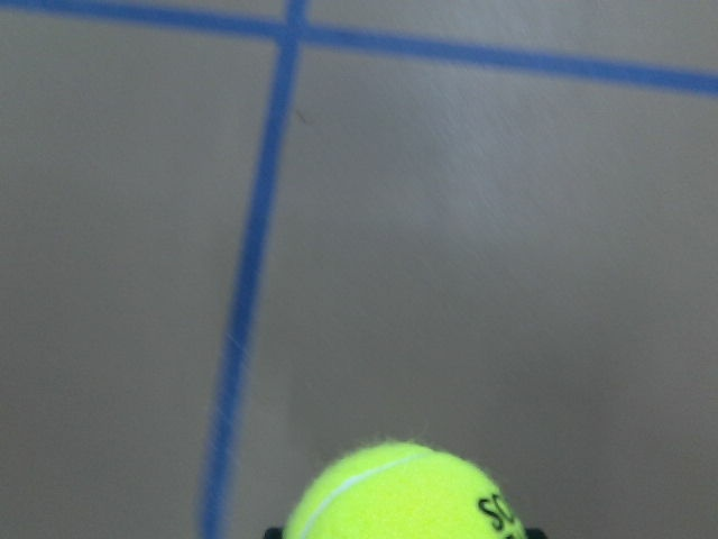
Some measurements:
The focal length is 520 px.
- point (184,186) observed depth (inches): 9.3
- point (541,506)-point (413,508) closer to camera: point (413,508)
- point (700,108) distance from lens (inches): 9.0
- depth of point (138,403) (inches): 8.7
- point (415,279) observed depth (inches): 8.8
